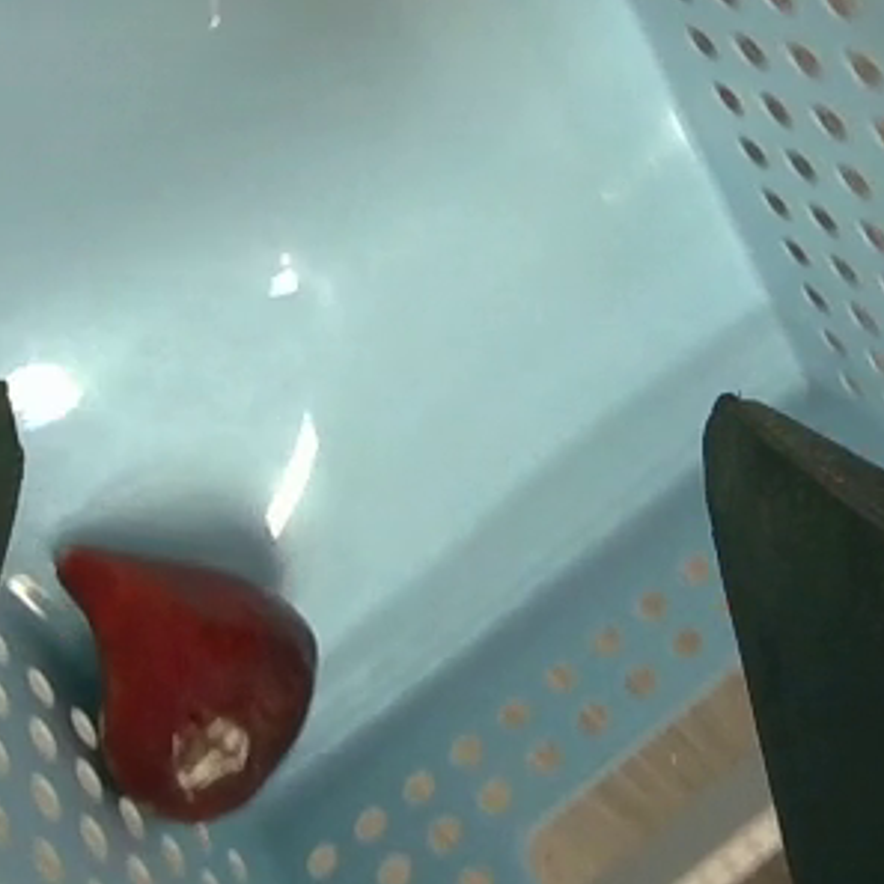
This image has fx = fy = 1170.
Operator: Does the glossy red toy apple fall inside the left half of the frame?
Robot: Yes.
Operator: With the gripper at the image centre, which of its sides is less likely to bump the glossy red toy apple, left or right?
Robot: Right.
